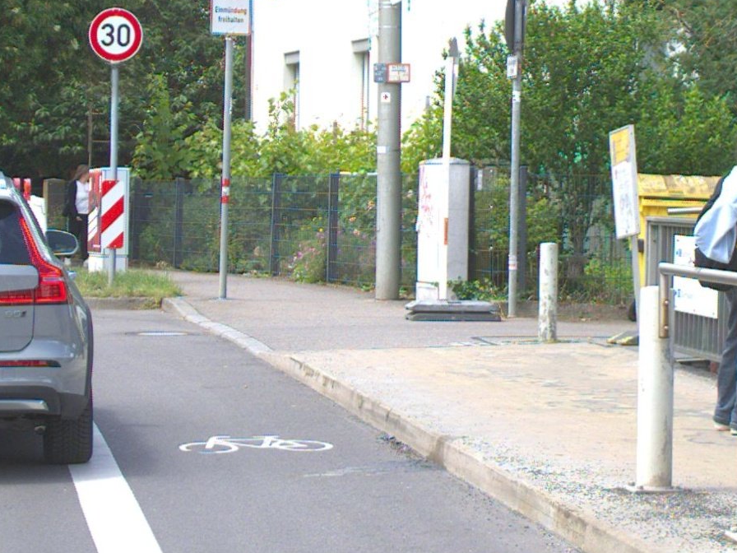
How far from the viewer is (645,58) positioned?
91.2 ft

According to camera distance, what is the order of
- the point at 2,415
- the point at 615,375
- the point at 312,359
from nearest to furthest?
the point at 2,415, the point at 615,375, the point at 312,359

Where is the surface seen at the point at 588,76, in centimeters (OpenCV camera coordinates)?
(219, -198, 2810)

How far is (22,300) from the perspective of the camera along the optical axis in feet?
41.9

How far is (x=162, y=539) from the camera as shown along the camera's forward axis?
11.1 m

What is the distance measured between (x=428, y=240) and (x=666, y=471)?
19097 millimetres

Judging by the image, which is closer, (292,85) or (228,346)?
(228,346)

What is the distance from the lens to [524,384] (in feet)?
55.3

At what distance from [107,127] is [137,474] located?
3755 cm

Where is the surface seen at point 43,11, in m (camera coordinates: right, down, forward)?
(-4.70, -3.79, 40.57)

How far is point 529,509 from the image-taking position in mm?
12022

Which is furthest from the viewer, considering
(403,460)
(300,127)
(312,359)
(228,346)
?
(300,127)

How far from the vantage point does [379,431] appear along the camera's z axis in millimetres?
15390

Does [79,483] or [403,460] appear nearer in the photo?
[79,483]

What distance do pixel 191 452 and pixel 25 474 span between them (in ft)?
4.00

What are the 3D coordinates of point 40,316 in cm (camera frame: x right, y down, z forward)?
(-149, 18, 1283)

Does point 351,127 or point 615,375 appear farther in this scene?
point 351,127

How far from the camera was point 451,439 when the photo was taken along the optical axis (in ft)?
46.5

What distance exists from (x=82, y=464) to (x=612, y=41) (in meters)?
15.4

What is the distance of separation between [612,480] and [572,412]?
10.3 ft

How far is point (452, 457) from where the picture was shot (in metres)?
13.8

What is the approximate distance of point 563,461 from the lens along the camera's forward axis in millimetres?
12719

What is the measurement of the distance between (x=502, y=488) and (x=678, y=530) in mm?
2525
